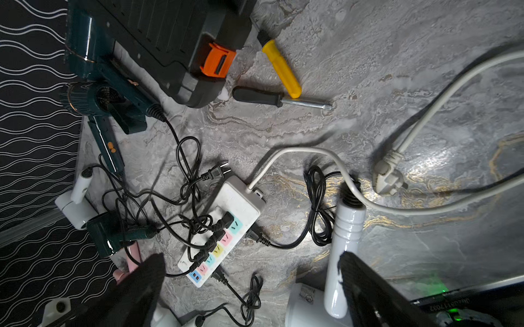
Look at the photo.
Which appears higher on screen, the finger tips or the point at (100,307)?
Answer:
The finger tips.
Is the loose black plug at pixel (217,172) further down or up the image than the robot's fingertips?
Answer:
Up.
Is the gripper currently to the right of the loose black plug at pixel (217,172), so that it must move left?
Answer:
yes
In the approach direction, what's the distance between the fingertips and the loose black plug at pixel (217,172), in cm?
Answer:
21.5 centimeters.
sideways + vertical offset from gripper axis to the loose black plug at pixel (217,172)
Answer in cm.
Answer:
6.6 centimeters to the left, then 7.2 centimeters down.
